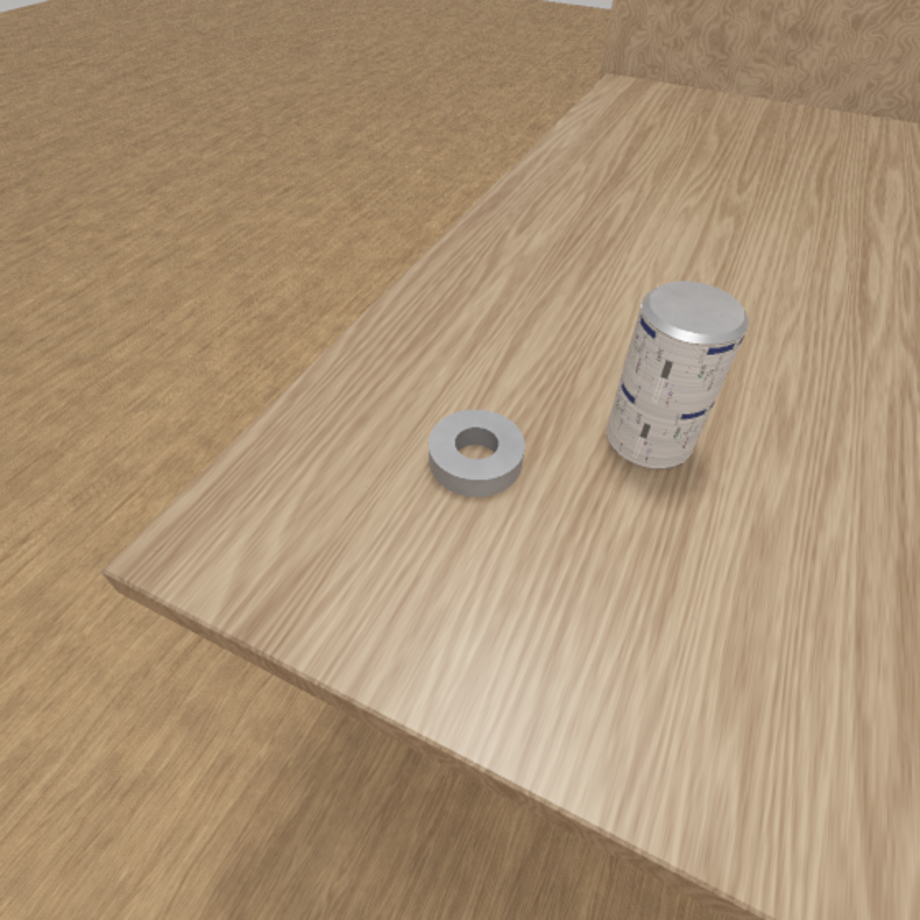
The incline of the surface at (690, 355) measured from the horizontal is 90 deg.
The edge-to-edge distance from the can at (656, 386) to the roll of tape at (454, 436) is 6.8 cm.
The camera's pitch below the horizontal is 48 deg.
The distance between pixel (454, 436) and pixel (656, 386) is 14.4 cm.
